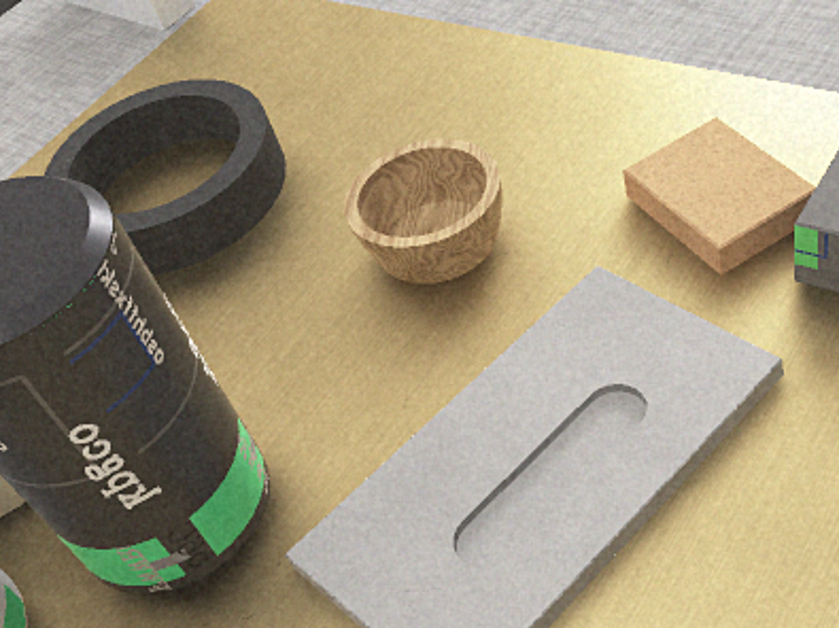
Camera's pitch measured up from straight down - 46 deg
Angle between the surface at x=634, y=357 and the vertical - 90 deg
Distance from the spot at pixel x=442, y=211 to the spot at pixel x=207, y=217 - 9.4 centimetres
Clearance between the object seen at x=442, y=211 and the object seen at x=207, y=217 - 5.1 centimetres
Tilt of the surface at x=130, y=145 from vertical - 0 deg
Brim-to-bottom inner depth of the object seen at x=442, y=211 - 2.3 centimetres
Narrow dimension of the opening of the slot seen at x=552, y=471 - 2.0 centimetres
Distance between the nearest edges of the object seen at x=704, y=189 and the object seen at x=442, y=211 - 4.6 centimetres
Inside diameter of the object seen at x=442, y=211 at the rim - 5.0 centimetres
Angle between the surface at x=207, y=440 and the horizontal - 90 deg
